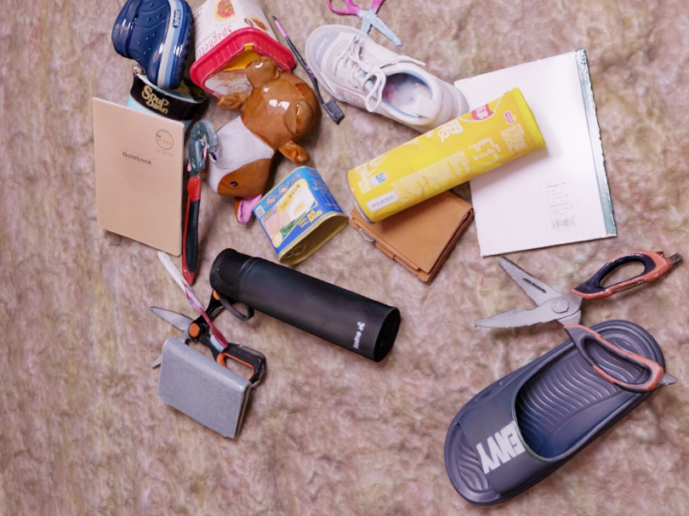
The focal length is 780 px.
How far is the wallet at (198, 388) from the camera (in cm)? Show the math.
Opposite edges: (160, 365), (244, 413)
True span across the line of sight ≈ 12.8 cm
Span in pixels = √((244 - 160)² + (413 - 365)²) = 97 px
Depth = focal length · true span / span in pixels = 780 · 12.8 / 97 = 102.9 cm
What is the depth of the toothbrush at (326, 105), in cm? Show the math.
Opposite edges: (271, 17), (342, 119)
True span across the line of sight ≈ 16.5 cm
Span in pixels = √((342 - 271)² + (119 - 17)²) = 124 px
Depth = focal length · true span / span in pixels = 780 · 16.5 / 124 = 103.8 cm
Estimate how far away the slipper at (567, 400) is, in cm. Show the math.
Opposite edges: (449, 479), (654, 338)
True span across the line of sight ≈ 25.8 cm
Span in pixels = √((654 - 449)² + (479 - 338)²) = 249 px
Depth = focal length · true span / span in pixels = 780 · 25.8 / 249 = 80.8 cm
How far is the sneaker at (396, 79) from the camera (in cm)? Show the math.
Opposite edges: (306, 40), (456, 117)
True span across the line of sight ≈ 20.2 cm
Span in pixels = √((456 - 306)² + (117 - 40)²) = 169 px
Depth = focal length · true span / span in pixels = 780 · 20.2 / 169 = 93.2 cm
